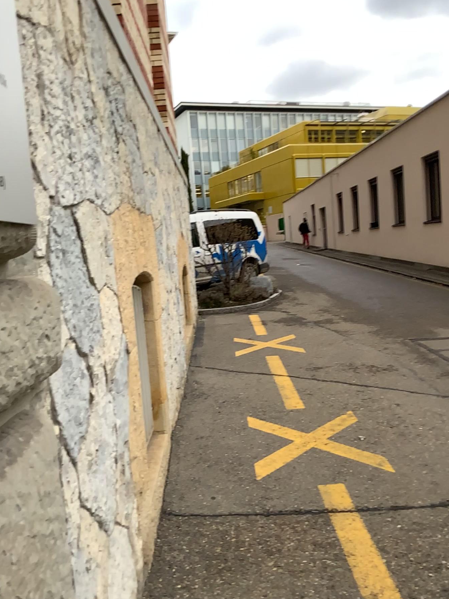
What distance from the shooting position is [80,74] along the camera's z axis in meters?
1.72

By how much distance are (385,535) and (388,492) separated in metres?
0.40

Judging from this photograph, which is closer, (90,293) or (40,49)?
(40,49)

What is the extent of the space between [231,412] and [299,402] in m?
0.56

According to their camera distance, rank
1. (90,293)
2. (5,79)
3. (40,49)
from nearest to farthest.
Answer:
(5,79), (40,49), (90,293)

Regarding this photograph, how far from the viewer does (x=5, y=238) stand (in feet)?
2.70

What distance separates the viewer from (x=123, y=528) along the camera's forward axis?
5.82 feet

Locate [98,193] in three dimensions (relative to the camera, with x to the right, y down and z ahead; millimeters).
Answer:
(-437, -368, 1843)

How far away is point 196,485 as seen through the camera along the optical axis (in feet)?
9.96

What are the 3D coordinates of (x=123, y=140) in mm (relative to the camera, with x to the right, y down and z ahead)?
(-497, -783, 2612)

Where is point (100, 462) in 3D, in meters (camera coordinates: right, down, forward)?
(-0.43, 0.57, 1.88)

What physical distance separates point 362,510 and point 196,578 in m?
0.95

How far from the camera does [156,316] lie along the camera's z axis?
10.8ft

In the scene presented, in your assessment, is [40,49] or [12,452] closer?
[12,452]

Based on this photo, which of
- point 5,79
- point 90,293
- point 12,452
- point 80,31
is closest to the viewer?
point 5,79

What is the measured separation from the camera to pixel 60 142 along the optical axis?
4.68 feet

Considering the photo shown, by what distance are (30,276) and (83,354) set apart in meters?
0.63

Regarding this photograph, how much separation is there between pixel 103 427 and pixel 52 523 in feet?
3.25

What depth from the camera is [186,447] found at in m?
3.55

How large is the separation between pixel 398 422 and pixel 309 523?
1.41 meters

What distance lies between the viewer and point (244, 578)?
2.20 m

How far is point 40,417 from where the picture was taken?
3.12ft
